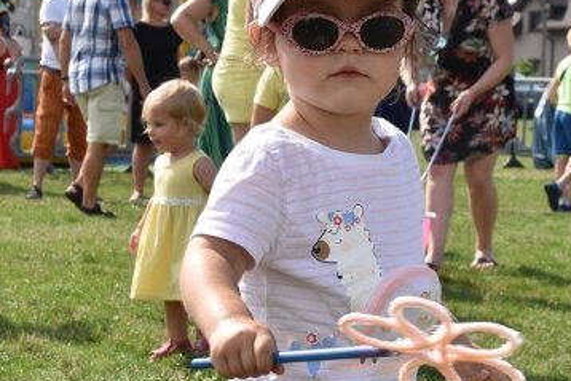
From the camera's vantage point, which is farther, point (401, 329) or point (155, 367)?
point (155, 367)

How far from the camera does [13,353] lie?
5.42m

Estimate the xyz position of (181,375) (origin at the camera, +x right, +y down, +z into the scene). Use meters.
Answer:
(-0.38, 0.68, 5.08)

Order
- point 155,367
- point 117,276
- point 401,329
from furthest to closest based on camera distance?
point 117,276 → point 155,367 → point 401,329

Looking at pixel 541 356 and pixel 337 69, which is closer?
pixel 337 69

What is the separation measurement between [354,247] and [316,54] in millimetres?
321

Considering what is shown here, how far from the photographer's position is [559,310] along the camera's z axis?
23.1ft

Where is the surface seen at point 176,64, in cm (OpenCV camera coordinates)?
(-94, -108, 1204)

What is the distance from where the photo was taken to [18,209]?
35.4ft

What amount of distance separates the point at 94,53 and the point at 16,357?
5364mm

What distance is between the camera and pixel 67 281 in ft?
23.7

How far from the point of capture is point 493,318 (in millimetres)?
6611

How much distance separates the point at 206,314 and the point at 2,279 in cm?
540

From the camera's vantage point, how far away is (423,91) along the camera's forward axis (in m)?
7.66

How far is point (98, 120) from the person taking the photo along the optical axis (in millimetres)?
10227

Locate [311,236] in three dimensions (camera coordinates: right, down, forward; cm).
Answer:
(4, 8, 227)

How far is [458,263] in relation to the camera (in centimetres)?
870

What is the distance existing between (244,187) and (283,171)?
71 mm

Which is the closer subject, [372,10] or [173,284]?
[372,10]

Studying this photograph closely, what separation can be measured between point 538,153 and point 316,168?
1753cm

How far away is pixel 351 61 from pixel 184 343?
3.41 meters

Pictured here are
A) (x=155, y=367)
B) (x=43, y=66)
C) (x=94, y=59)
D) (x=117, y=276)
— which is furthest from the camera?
(x=43, y=66)

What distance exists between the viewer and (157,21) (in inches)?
463
